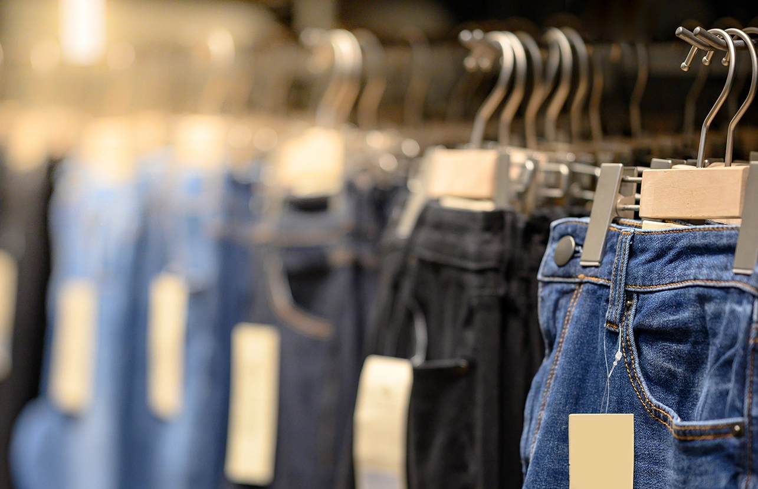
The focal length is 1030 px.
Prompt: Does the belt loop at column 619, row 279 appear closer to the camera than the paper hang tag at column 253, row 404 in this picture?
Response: Yes

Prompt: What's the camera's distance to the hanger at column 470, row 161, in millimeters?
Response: ~664 millimeters

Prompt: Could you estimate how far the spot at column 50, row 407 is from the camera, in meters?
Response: ~0.99 meters

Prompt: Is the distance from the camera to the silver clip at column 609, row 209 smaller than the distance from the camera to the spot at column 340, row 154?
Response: Yes

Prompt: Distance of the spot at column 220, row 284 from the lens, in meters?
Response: ~0.92 meters

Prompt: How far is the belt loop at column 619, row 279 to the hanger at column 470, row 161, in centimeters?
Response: ~17 centimeters

